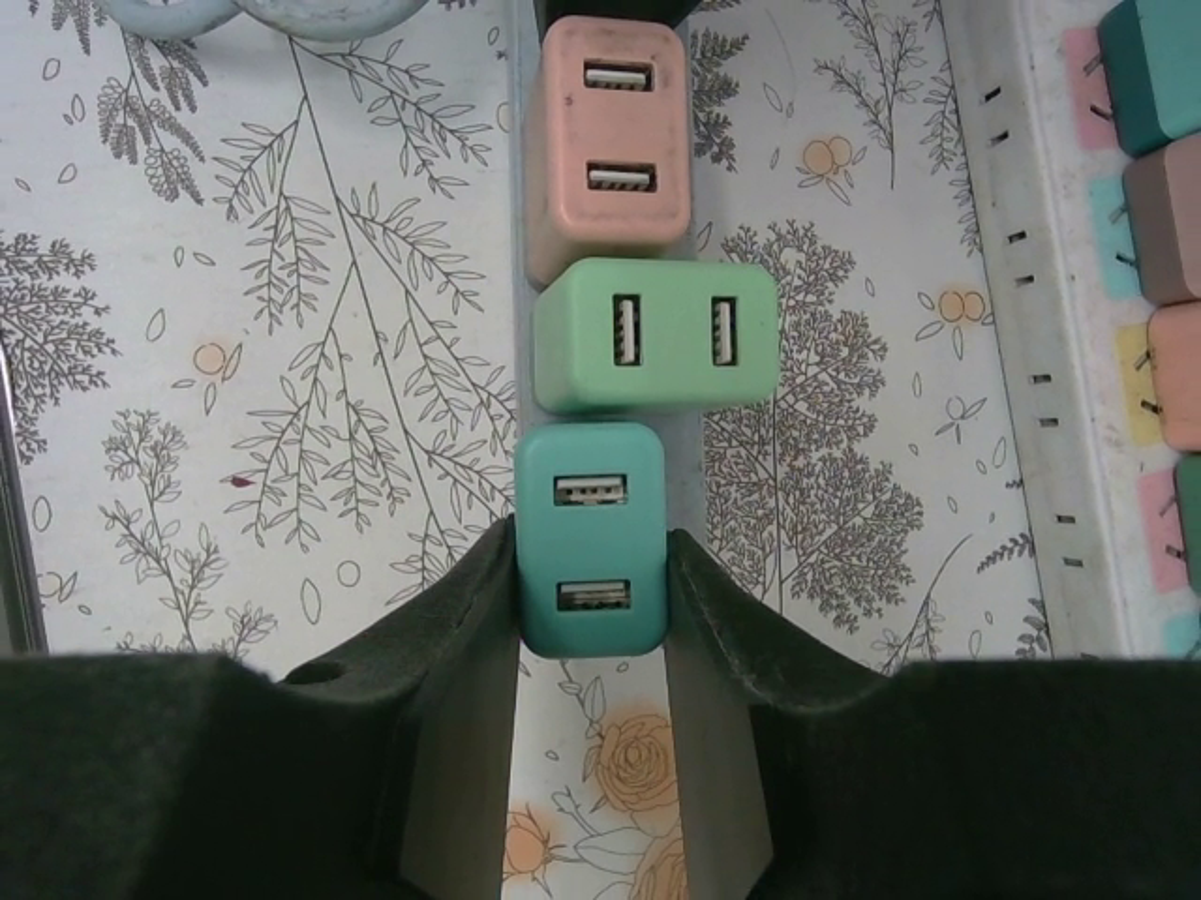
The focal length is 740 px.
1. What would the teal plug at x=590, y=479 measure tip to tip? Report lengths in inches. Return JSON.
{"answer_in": 1.5}
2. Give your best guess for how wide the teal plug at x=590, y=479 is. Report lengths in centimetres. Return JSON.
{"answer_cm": 2.5}
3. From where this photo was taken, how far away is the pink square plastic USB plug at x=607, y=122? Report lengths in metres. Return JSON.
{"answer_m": 0.128}
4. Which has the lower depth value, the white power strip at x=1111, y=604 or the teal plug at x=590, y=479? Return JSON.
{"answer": "teal plug"}
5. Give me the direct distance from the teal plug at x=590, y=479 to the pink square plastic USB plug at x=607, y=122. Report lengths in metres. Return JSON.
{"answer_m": 0.062}
